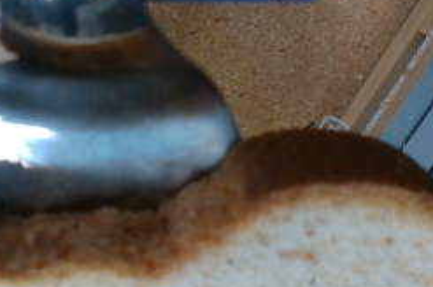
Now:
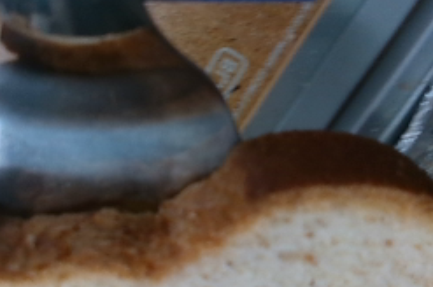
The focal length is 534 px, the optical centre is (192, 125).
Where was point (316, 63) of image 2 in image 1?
[411, 127]
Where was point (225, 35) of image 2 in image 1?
[302, 80]
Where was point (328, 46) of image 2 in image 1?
[422, 112]
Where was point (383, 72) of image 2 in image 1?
out of view
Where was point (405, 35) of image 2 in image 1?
out of view
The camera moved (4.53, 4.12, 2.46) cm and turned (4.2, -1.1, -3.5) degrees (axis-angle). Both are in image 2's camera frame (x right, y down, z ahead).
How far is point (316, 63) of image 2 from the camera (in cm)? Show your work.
In image 1: (411, 127)
Lens distortion: small
Without the rotation = (411, 127) rotated by (-4.2, 1.1, 3.5) degrees = (422, 180)
Disparity in y = 180 - 63 = 117 px
Pixels from centre = 180 - 125 = 55 px
Depth = (focal length * move down - pixels from centre * move ahead) / disparity = (534 * 4.12 - 55 * 2.46) / 117 = (2200.08 - 135.3) / 117 = 2064.78 / 117 = 17.6 cm
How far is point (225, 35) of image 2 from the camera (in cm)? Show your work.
In image 1: (302, 80)
Lens distortion: small
Without the rotation = (302, 80) rotated by (-4.2, 1.1, 3.5) degrees = (314, 126)
Disparity in y = 126 - 35 = 91 px
Pixels from centre = 126 - 125 = 1 px
Depth = (focal length * move down - pixels from centre * move ahead) / disparity = (534 * 4.12 - 1 * 2.46) / 91 = (2200.08 - 2.46) / 91 = 2197.62 / 91 = 24.1 cm
